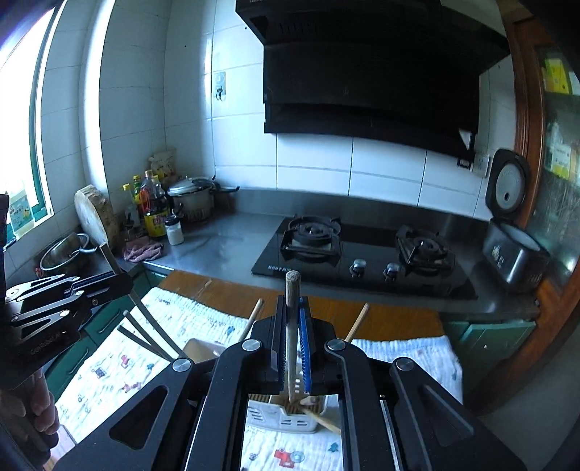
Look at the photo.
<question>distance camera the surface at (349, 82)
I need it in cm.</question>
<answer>Approx. 63.6 centimeters.</answer>
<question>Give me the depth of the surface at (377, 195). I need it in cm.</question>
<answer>Approx. 92.4 centimeters.</answer>
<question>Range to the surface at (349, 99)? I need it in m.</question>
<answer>Approx. 0.673 meters.</answer>
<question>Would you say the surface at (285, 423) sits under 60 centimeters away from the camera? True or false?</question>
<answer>True.</answer>
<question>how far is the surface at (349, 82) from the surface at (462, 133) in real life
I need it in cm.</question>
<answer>Approx. 51.3 centimeters.</answer>
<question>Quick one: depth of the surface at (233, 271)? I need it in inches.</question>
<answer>Approx. 26.5 inches.</answer>
